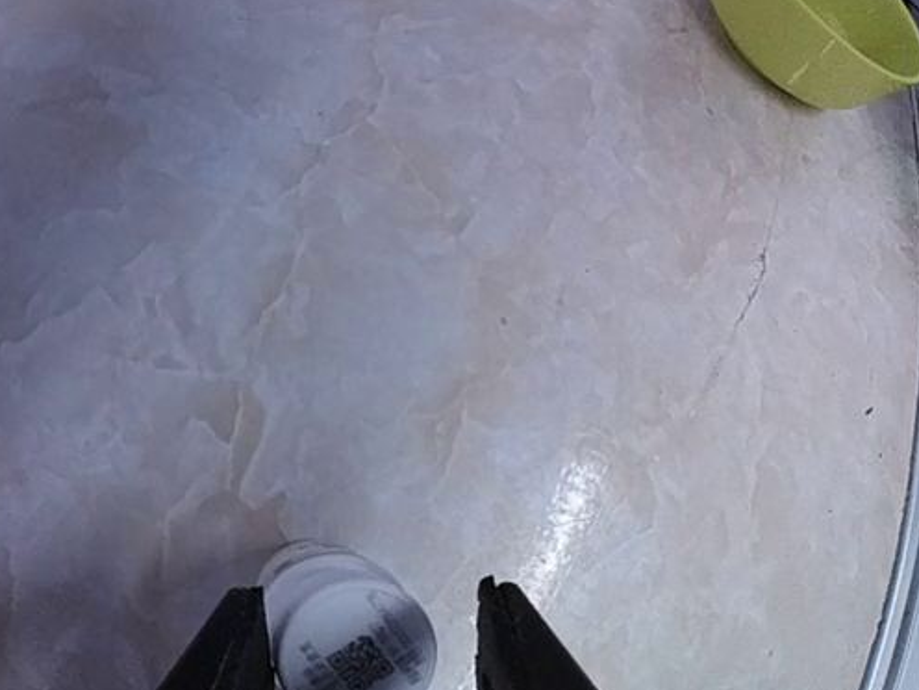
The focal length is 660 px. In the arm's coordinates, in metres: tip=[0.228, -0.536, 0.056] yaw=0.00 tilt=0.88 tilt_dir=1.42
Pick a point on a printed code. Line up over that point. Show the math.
Printed code: at (360, 666)
Going straight down, the gripper lands at: (373, 612)
Error right in the image ≈ -0.002 m
Error up in the image ≈ -0.009 m
Image right, in the arm's axes = (cos(yaw), sin(yaw)) = (cos(0.00), sin(0.00)) = (1.000, 0.000)
Image up, in the arm's axes = (-sin(yaw), cos(yaw)) = (0.000, 1.000)
Move = error right × image right + error up × image up = -0.002 × (1.000, 0.000) + (-0.009) × (0.000, 1.000) = (-0.002, -0.009) m
Target = tip + move = (0.228, -0.536) + (-0.002, -0.009) = (0.226, -0.545) m
Distance to move = √((-0.002)² + (-0.009)²) = 0.009 m
Lined up to begin with (within 0.02 m)? 0.009 < 0.02, so yes
